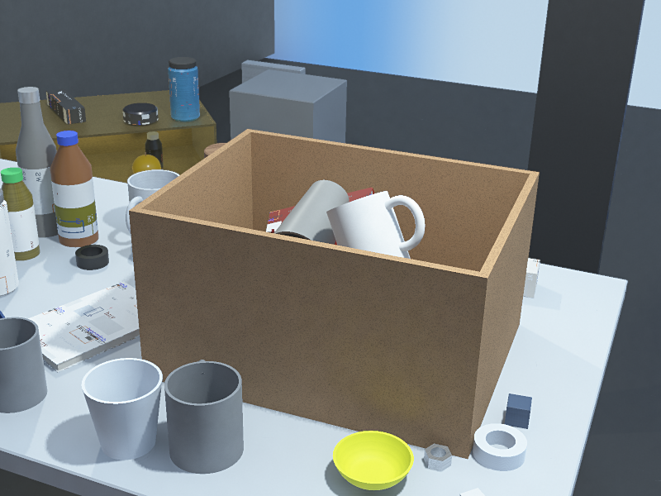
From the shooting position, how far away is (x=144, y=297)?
1.042 meters

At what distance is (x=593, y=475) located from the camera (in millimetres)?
2344

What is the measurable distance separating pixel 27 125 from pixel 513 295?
2.518 ft

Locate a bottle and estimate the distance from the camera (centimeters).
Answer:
[36,160], 137.6 centimeters

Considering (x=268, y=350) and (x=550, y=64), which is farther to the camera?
(x=550, y=64)

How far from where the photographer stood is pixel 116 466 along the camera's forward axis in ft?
3.114

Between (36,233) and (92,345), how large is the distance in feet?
1.019

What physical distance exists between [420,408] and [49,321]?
517mm

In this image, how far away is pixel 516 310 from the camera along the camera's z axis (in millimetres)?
1160

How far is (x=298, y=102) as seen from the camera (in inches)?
139.27

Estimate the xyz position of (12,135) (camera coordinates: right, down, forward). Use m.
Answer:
(-0.753, -0.267, 2.151)

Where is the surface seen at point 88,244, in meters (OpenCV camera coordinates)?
(-0.376, -0.006, 1.411)

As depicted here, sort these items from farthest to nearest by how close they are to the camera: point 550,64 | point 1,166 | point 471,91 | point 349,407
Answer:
point 471,91 → point 550,64 → point 1,166 → point 349,407

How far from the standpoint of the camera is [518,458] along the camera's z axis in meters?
0.952

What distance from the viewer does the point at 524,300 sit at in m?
1.281

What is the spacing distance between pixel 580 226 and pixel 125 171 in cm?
117.9

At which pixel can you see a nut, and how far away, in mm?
[438,457], 951 mm

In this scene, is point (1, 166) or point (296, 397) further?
point (1, 166)

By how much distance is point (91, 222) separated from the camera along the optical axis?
1402mm
